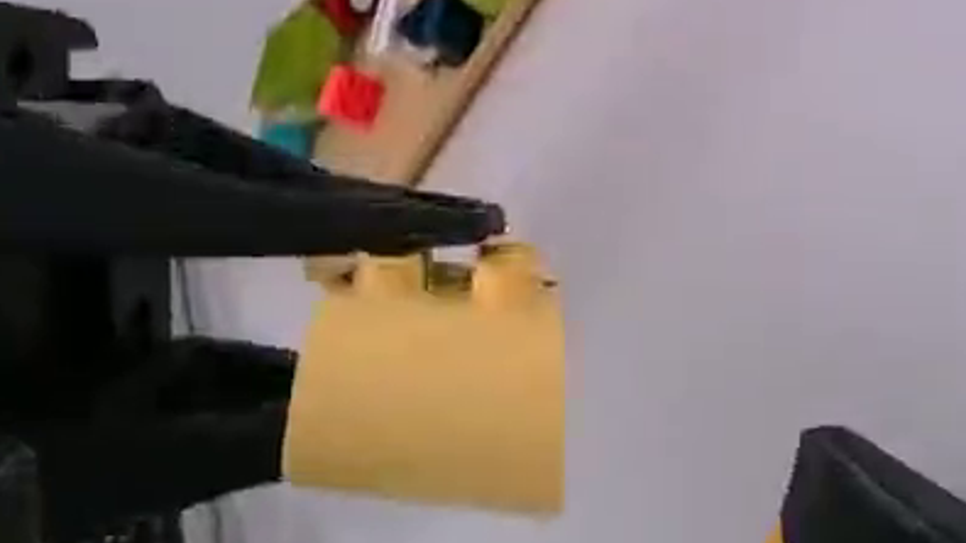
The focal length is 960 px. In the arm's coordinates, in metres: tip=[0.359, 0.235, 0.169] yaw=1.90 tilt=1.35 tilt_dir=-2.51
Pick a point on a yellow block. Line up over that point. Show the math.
Yellow block: at (429, 399)
Going straight down, the gripper lands: below the picture
Offset right in the picture ≈ -0.007 m
Offset up in the picture ≈ 0.015 m
Picture right, in the arm's axes = (cos(yaw), sin(yaw)) = (cos(1.90), sin(1.90)) = (-0.323, 0.946)
Picture up, in the arm's axes = (-sin(yaw), cos(yaw)) = (-0.946, -0.323)
Move = offset right * picture right + offset up * picture up = -0.007 * (-0.323, 0.946) + 0.015 * (-0.946, -0.323) = (-0.012, -0.011) m
Goal = tip + move = (0.359, 0.235) + (-0.012, -0.011) = (0.347, 0.224) m
Distance to move = sqrt((-0.012)^2 + (-0.011)^2) = 0.016 m
Lined up before the move (within 0.02 m)? 0.016 < 0.02, so yes
